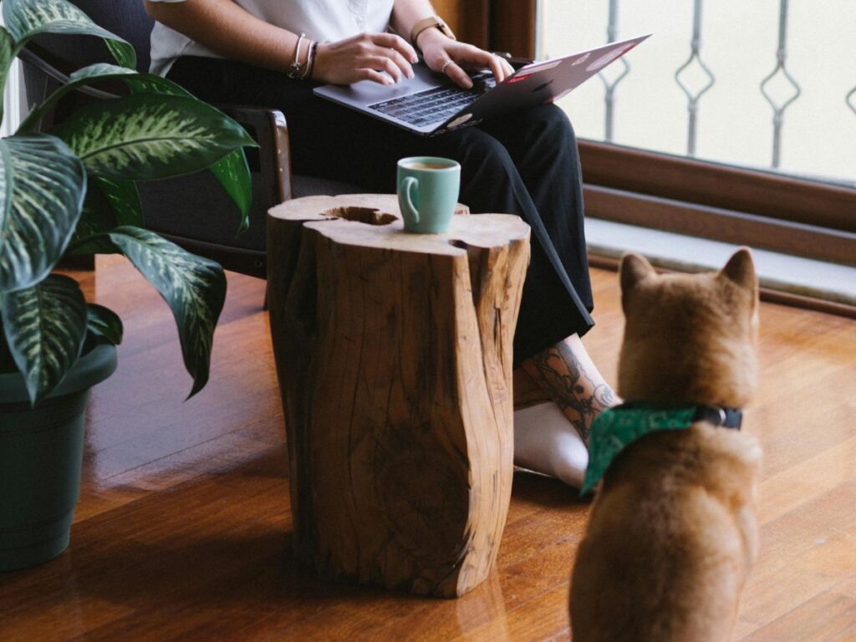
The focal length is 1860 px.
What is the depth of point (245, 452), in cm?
270.0
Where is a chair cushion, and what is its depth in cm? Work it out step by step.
Pixel: (216, 210)
Opposite edges: (145, 211), (364, 191)
Size in the image = sqrt((364 - 145)**2 + (211 - 191)**2) = 220 px
Real size ~ 32.5 cm
Depth = focal length * real size / size in the image = 1860 * 32.5 / 220 = 274.8 cm
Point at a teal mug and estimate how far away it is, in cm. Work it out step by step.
Pixel: (427, 192)
Opposite edges: (425, 233), (430, 155)
Size in the image = sqrt((430 - 425)**2 + (233 - 155)**2) = 78 px
Real size ~ 9.4 cm
Depth = focal length * real size / size in the image = 1860 * 9.4 / 78 = 224.2 cm
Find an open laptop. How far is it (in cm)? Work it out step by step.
Pixel: (479, 100)
Opposite edges: (315, 93), (649, 33)
Size in the image = sqrt((649 - 315)**2 + (93 - 33)**2) = 339 px
Real size ~ 48.1 cm
Depth = focal length * real size / size in the image = 1860 * 48.1 / 339 = 263.9 cm
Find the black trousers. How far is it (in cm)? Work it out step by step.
Pixel: (486, 163)
Opposite edges: (188, 57), (585, 255)
Size in the image = sqrt((585 - 188)**2 + (255 - 57)**2) = 444 px
Real size ~ 64.0 cm
Depth = focal length * real size / size in the image = 1860 * 64.0 / 444 = 268.1 cm
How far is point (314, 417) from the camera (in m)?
2.302
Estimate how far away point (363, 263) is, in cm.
221.9
